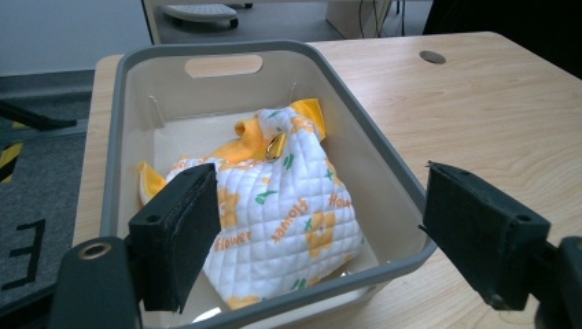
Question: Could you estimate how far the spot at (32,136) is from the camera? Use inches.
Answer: The depth of the spot at (32,136) is 43.2 inches.

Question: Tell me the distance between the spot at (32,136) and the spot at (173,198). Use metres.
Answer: As the crow flies, the spot at (32,136) to the spot at (173,198) is 1.387 metres.

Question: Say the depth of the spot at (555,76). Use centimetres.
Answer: The z-distance from the camera to the spot at (555,76) is 54.5 centimetres.

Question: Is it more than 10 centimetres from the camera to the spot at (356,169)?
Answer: Yes.

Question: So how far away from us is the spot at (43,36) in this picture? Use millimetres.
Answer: In camera coordinates, the spot at (43,36) has a depth of 1157 millimetres.

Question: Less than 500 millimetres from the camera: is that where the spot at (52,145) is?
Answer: No.

